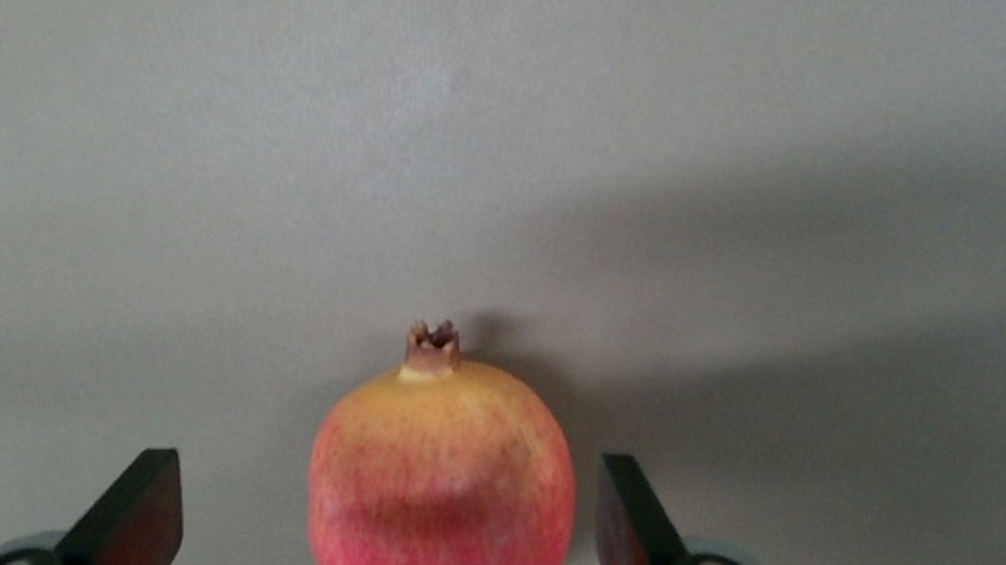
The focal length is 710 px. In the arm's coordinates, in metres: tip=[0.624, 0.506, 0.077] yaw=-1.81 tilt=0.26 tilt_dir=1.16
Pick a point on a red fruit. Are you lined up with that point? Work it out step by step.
Red fruit: at (441, 527)
Where the gripper would land: (412, 446)
Gap right in the image ≈ 0.008 m
Gap up in the image ≈ -0.018 m
Image right, in the arm's axes = (cos(yaw), sin(yaw)) = (cos(-1.81), sin(-1.81)) = (-0.237, -0.972)
Image up, in the arm's axes = (-sin(yaw), cos(yaw)) = (0.972, -0.237)
Move = gap right × image right + gap up × image up = 0.008 × (-0.237, -0.972) + (-0.018) × (0.972, -0.237) = (-0.019, -0.004) m
Target = tip + move = (0.624, 0.506) + (-0.019, -0.004) = (0.605, 0.502) m
Length of the move = √((-0.019)² + (-0.004)²) = 0.019 m
Lined up (within 0.02 m)? 0.019 < 0.02, so yes
